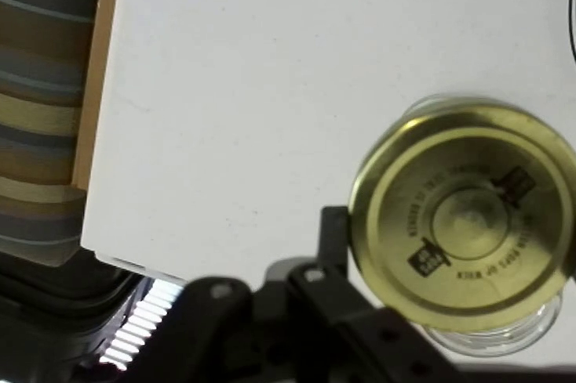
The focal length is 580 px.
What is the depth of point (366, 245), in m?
0.154
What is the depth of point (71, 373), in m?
0.774
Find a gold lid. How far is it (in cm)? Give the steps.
Pixel: (470, 197)
Edge pixels: (438, 328), (498, 102)
Size in pixels = sqrt((498 - 438)**2 + (328 - 102)**2) = 234 px
Real size ~ 6.3 cm
Distance from the camera = focal length * real size / size in pixels = 580 * 6.3 / 234 = 15.6 cm
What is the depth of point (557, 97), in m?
0.368
